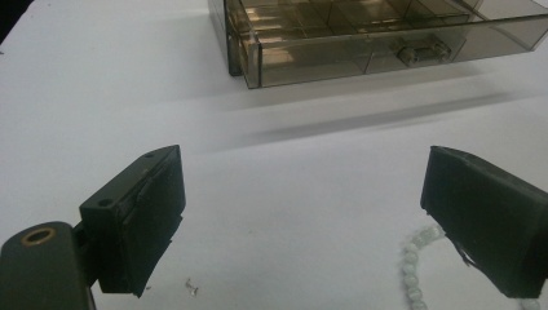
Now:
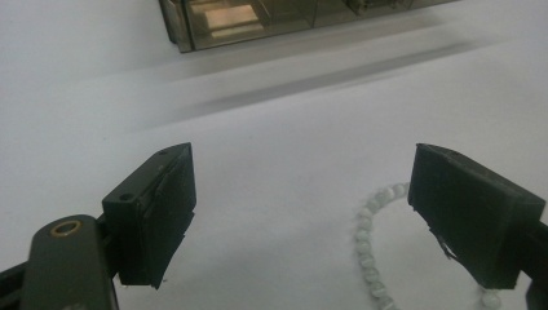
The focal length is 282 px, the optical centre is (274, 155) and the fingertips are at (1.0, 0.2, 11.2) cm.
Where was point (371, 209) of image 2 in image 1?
[417, 245]
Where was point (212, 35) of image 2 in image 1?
[277, 75]
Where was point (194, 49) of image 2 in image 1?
[260, 86]
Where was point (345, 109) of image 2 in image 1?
[390, 149]
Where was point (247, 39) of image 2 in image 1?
[305, 80]
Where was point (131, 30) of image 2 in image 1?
[193, 62]
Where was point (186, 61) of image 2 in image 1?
[245, 94]
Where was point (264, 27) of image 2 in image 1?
[319, 71]
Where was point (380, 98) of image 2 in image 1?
[422, 141]
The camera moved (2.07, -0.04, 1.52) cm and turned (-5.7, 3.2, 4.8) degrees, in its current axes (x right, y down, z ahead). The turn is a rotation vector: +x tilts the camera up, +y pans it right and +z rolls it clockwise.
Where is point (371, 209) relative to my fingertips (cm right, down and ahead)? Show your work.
Match in image 1: (417, 245)
Lens distortion: small
With the camera's turn undone = (417, 245) rotated by (5.7, -3.2, -4.8) degrees = (400, 202)
Disparity in x = 400 − 371 = 29 px
Pixels from centre = 400 − 274 = 126 px
Depth = (focal length × move right − pixels from centre × move ahead) ÷ disparity = (282 × 2.07 − 126 × 1.52) ÷ 29 = (583.74 − 191.52) ÷ 29 = 392.22 ÷ 29 = 13.5 cm
Right of the camera = (x − centre x) × depth ÷ focal length = (371 − 274) × 13.5 ÷ 282 = 4.6 cm
Down from the camera = (y − centre y) × depth ÷ focal length = (209 − 155) × 13.5 ÷ 282 = 2.6 cm
From the fingertips = (right, down, depth) − fingertips = (4.6, 2.6, 13.5) − (1.0, 0.2, 11.2) = (3.6, 2.4, 2.3) cm
Between the fingers? no
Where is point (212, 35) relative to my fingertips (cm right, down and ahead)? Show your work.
Match in image 1: (277, 75)
Lens distortion: small
With the camera's turn undone = (277, 75) rotated by (5.7, -3.2, -4.8) degrees = (253, 44)
Disparity in x = 253 − 212 = 41 px
Pixels from centre = 253 − 274 = -21 px
Depth = (focal length × move right − pixels from centre × move ahead) ÷ disparity = (282 × 2.07 − (-21) × 1.52) ÷ 41 = (583.74 − (-31.92)) ÷ 41 = 615.66 ÷ 41 = 15.0 cm
Right of the camera = (x − centre x) × depth ÷ focal length = (212 − 274) × 15.0 ÷ 282 = -3.3 cm
Down from the camera = (y − centre y) × depth ÷ focal length = (35 − 155) × 15.0 ÷ 282 = -6.4 cm
From the fingertips = (right, down, depth) − fingertips = (-3.3, -6.4, 15.0) − (1.0, 0.2, 11.2) = (-4.3, -6.6, 3.8) cm
Between the fingers? no
